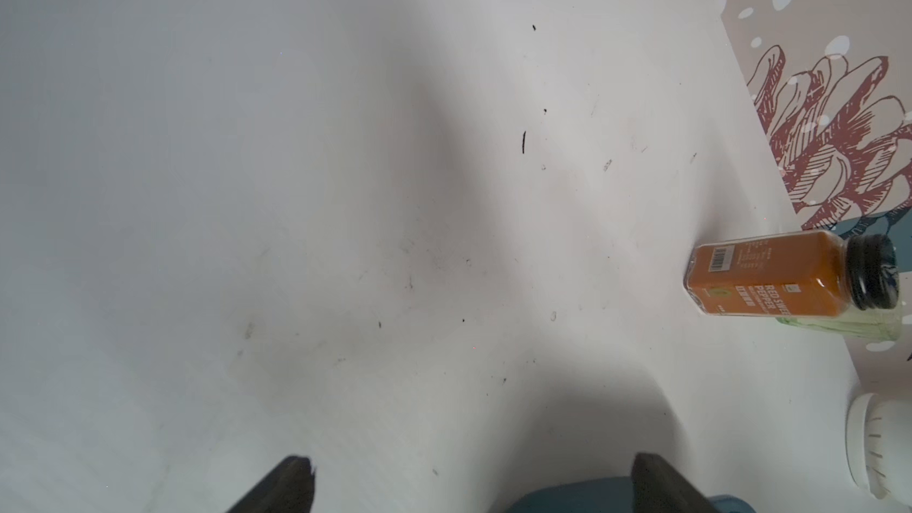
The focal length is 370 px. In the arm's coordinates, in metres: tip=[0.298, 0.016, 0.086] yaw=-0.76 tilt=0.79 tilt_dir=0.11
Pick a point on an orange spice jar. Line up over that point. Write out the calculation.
Orange spice jar: at (789, 275)
Spot straight below the gripper: (378, 403)
Gap right in the picture ≈ 0.243 m
Gap up in the picture ≈ 0.056 m
Picture right, in the arm's axes = (cos(yaw), sin(yaw)) = (cos(-0.76), sin(-0.76)) = (0.725, -0.689)
Picture up, in the arm's axes = (-sin(yaw), cos(yaw)) = (0.689, 0.725)
Move = gap right × picture right + gap up × picture up = 0.243 × (0.725, -0.689) + 0.056 × (0.689, 0.725) = (0.215, -0.127) m
Goal = tip + move = (0.298, 0.016) + (0.215, -0.127) = (0.513, -0.111) m
Distance to move = √(0.215² + (-0.127)²) = 0.250 m
Lined up before moving (within 0.02 m)? 0.250 ≥ 0.02, so no
